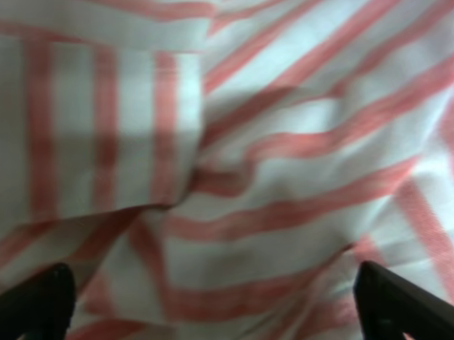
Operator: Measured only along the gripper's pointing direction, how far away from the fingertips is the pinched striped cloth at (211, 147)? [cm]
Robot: 4.0 centimetres.
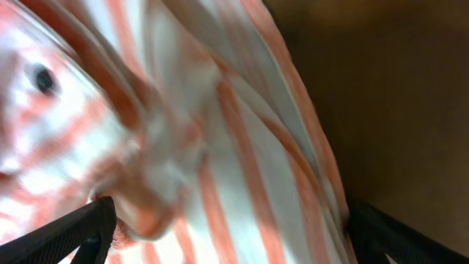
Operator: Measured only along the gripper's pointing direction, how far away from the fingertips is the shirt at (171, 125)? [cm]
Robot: 1.8 centimetres.
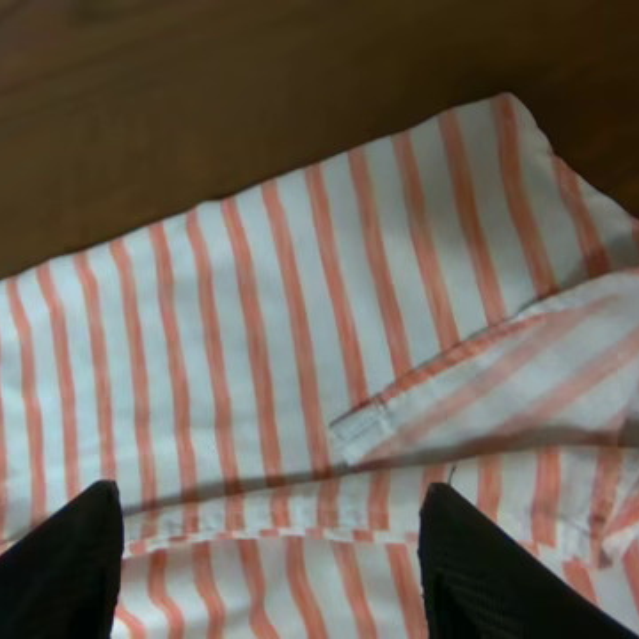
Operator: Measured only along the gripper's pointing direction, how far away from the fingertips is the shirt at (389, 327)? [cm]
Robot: 16.1 centimetres.
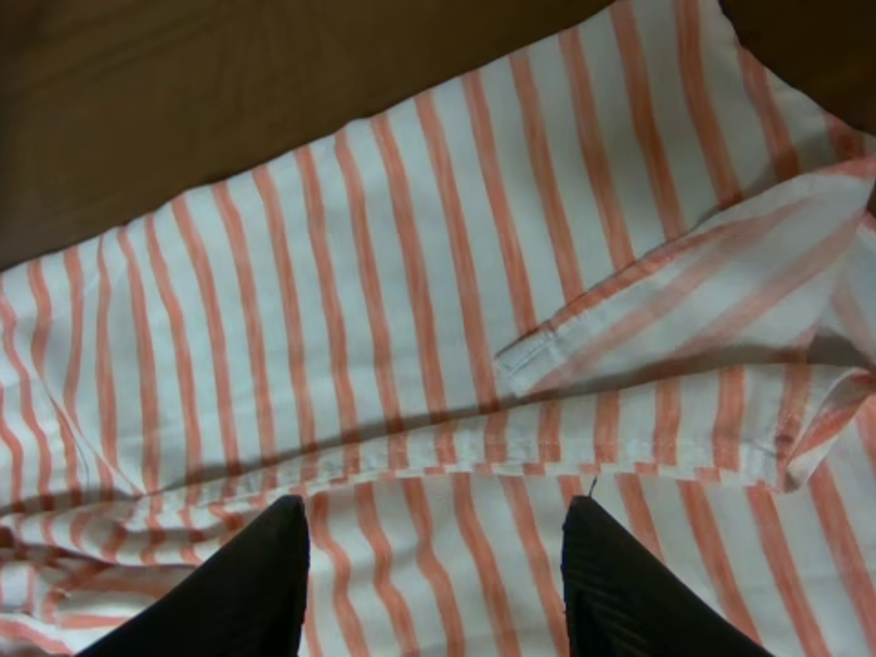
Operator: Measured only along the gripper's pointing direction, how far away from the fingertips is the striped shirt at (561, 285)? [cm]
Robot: 15.7 centimetres.
